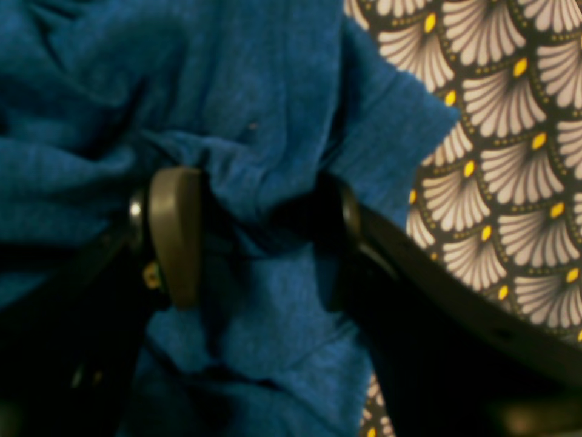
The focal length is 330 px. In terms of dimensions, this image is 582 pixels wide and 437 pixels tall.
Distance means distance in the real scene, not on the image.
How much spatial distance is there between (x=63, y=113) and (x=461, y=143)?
0.14 m

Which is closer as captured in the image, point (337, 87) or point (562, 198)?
point (337, 87)

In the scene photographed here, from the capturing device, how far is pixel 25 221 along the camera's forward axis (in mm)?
80

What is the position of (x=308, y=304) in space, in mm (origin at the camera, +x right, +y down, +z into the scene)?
(5, 27, 104)

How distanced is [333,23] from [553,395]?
9.0 cm

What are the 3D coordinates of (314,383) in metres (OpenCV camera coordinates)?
(0.007, 0.053, 0.107)

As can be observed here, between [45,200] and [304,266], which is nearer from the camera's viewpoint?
[45,200]

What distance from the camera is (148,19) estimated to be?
84mm

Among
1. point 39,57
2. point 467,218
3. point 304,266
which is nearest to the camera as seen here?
point 39,57

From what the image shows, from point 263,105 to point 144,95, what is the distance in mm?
33

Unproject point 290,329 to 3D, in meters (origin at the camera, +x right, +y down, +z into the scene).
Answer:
(-0.001, 0.034, 0.101)

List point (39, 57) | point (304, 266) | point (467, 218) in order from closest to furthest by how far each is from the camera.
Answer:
point (39, 57)
point (304, 266)
point (467, 218)

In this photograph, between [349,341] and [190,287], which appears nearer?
[190,287]

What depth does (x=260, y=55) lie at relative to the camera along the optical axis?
9.1 cm

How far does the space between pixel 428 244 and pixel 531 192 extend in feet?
0.15

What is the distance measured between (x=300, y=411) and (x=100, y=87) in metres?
0.11

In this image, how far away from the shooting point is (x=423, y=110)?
0.330ft

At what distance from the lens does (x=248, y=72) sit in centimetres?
9.1

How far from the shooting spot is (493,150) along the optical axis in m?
0.14

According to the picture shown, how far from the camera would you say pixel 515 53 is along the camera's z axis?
0.13m

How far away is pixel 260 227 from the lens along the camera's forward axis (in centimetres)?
9.7

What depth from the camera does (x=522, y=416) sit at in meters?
0.05

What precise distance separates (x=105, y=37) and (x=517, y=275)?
0.17 meters
